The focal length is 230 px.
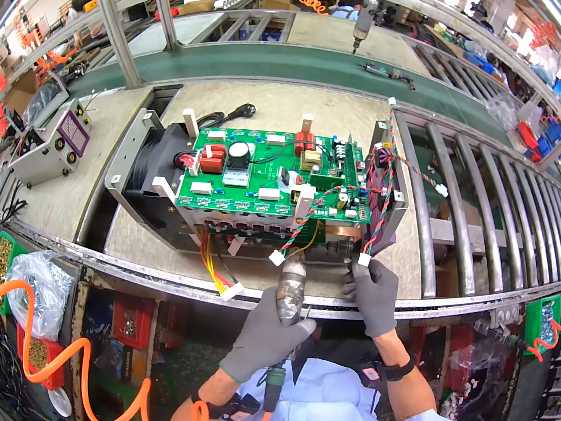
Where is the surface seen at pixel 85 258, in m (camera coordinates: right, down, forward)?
(-0.471, 0.113, 0.402)

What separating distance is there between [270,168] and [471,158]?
2.609 ft

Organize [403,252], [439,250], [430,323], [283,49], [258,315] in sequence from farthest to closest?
[439,250], [430,323], [283,49], [403,252], [258,315]

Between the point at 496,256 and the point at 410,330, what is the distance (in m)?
0.806

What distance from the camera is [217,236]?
15.04 inches

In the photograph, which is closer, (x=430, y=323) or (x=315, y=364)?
(x=315, y=364)

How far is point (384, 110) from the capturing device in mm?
628

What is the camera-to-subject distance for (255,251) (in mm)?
400

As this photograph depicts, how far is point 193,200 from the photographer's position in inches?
10.26

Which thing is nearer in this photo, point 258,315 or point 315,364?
point 258,315

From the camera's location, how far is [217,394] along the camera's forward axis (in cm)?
23.9

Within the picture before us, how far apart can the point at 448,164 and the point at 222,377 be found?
2.563 feet

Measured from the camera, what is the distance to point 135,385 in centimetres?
55.6

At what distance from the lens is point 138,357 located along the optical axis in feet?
2.022

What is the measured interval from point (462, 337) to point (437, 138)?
2.636ft

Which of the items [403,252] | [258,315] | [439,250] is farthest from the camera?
[439,250]

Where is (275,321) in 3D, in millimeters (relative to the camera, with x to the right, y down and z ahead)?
(-7, 150, 289)

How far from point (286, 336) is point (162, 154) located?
11.33 inches

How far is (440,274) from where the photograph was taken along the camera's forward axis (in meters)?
0.962

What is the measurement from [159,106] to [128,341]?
0.931 metres

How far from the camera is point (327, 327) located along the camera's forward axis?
68.5cm

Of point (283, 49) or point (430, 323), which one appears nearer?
point (283, 49)

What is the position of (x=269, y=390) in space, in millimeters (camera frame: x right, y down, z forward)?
(-16, 254, 255)
